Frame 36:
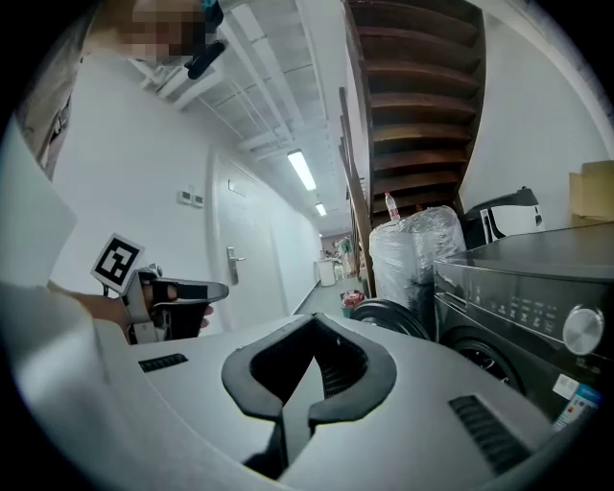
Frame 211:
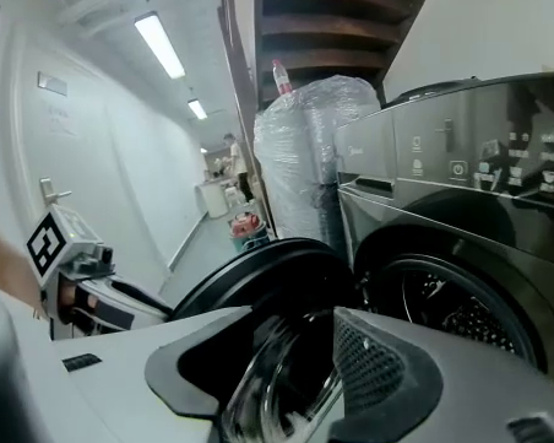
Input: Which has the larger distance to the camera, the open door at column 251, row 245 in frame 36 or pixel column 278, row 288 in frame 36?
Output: pixel column 278, row 288 in frame 36
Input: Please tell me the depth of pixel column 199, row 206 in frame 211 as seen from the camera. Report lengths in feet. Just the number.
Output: 11.9
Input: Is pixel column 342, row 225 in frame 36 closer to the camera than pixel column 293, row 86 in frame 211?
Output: Nope.
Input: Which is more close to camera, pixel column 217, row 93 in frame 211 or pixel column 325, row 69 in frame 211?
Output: pixel column 325, row 69 in frame 211
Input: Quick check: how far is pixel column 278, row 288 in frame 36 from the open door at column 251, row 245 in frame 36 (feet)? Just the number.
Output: 2.4
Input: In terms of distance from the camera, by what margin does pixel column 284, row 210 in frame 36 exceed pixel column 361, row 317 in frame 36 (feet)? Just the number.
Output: 6.6
